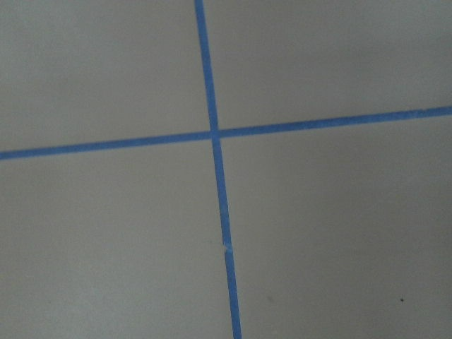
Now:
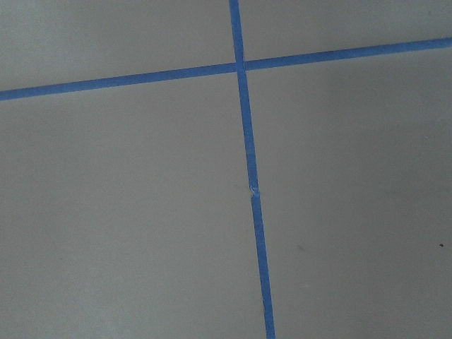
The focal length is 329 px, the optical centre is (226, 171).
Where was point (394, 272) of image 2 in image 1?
[354, 321]
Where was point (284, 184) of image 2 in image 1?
[254, 241]
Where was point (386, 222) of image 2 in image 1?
[347, 276]
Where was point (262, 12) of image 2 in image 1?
[235, 84]
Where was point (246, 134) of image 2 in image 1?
[220, 196]
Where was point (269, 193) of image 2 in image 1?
[241, 249]
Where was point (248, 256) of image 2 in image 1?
[222, 306]
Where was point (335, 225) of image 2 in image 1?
[300, 279]
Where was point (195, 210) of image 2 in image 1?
[174, 264]
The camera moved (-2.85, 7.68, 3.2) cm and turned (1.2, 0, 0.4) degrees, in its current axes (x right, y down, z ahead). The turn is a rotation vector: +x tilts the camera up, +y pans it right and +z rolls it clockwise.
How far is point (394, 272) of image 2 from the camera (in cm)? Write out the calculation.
Match in image 1: (354, 321)
Lens distortion: small
Corrected for the turn = (354, 321) rotated by (-1.2, 0, -0.4) degrees = (356, 328)
Parallax in y = 328 - 272 = 56 px
Pixels from centre = 328 - 171 = 157 px
Depth = (focal length * move down - pixels from centre * move ahead) / parallax = (329 * 7.68 - 157 * 3.2) / 56 = (2526.72 - 502.4) / 56 = 2024.32 / 56 = 36.1 cm
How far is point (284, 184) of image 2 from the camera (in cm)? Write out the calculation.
Match in image 1: (254, 241)
Lens distortion: small
Corrected for the turn = (254, 241) rotated by (-1.2, 0, -0.4) degrees = (255, 248)
Parallax in y = 248 - 184 = 64 px
Pixels from centre = 248 - 171 = 77 px
Depth = (focal length * move down - pixels from centre * move ahead) / parallax = (329 * 7.68 - 77 * 3.2) / 64 = (2526.72 - 246.4) / 64 = 2280.32 / 64 = 35.6 cm
